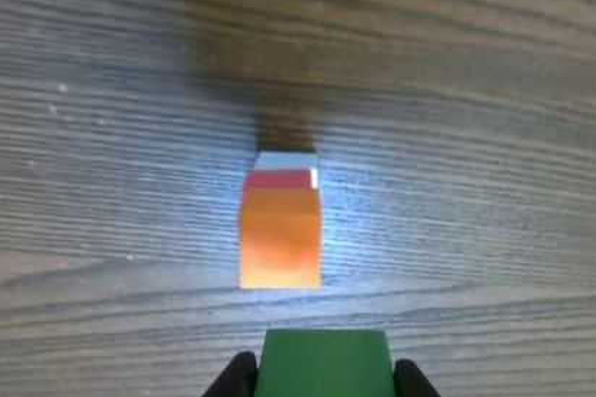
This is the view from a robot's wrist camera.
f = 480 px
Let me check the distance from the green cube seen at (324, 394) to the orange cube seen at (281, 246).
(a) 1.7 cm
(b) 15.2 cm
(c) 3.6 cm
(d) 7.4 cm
d
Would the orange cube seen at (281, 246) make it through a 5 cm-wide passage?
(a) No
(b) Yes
b
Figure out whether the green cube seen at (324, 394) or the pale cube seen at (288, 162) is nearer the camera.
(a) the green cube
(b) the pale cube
a
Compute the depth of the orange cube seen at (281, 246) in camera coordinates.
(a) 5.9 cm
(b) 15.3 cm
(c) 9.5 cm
b
